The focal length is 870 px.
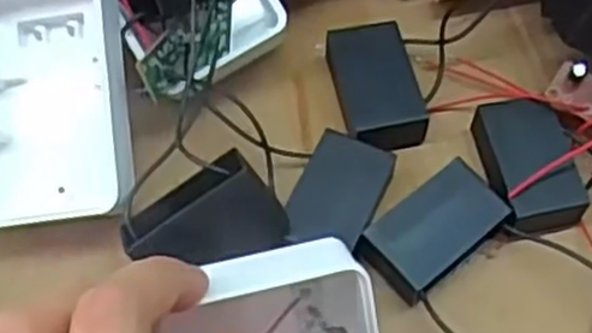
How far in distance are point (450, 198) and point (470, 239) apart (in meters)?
0.017

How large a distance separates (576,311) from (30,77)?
21.6 centimetres

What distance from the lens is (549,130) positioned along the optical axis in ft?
1.050

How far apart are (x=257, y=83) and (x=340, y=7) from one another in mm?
51

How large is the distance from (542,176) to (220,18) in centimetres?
13.1

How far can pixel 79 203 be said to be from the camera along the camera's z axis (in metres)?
0.319

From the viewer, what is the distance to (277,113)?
0.344 m

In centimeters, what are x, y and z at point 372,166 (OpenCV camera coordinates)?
(2.8, 0.0, 31.5)

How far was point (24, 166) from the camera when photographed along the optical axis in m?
0.322

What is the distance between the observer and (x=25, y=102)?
0.327 metres

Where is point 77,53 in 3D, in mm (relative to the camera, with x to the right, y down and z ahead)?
(-81, -42, 332)

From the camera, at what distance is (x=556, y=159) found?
1.019ft

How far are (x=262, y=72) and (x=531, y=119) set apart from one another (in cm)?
10.8

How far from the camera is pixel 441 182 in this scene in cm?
31.1

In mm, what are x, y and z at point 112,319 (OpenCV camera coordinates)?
(-42, 35, 204)

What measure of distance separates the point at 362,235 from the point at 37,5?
14.9 centimetres

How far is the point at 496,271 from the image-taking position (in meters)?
0.314

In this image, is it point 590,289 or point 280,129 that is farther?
point 280,129

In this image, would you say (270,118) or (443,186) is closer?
(443,186)

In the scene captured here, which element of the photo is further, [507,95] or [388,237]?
[507,95]

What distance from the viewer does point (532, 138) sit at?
0.319 meters
